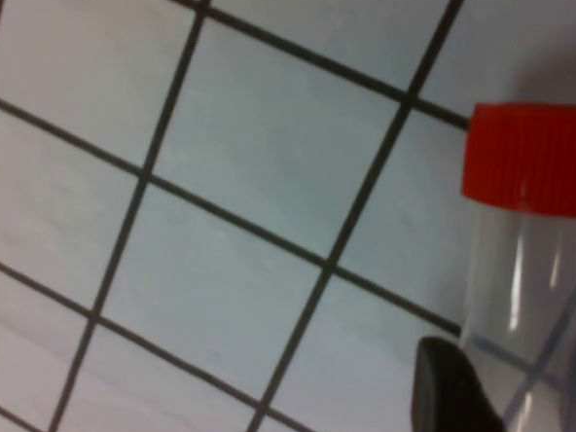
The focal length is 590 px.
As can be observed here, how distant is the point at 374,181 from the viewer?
5.75 inches

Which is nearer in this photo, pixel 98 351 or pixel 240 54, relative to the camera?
pixel 240 54

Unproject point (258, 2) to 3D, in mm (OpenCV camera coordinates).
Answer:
(-7, -52, 143)

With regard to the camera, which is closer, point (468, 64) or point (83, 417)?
point (468, 64)

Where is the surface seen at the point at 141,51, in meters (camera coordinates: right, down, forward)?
(-0.038, -0.043, 0.152)

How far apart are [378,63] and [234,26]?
0.037 m

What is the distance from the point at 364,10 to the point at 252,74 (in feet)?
0.101

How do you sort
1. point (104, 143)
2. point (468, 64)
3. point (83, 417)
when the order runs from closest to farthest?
1. point (468, 64)
2. point (104, 143)
3. point (83, 417)

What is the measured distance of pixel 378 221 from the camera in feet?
0.486

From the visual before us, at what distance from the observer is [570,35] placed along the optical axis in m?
0.131

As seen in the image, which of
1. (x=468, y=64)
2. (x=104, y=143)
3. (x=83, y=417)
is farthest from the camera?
(x=83, y=417)

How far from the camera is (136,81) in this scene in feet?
0.504

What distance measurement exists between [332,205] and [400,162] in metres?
0.020

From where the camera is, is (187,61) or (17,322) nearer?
(187,61)

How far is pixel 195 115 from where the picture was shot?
15.2 centimetres

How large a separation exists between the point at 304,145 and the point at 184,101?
0.033 meters

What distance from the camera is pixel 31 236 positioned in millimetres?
169

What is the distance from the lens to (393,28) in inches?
5.45

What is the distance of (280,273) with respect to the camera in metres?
0.156

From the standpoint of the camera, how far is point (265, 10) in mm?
143

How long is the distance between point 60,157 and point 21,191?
0.016 meters

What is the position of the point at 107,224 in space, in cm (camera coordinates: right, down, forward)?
(-5.0, 0.2, 16.4)
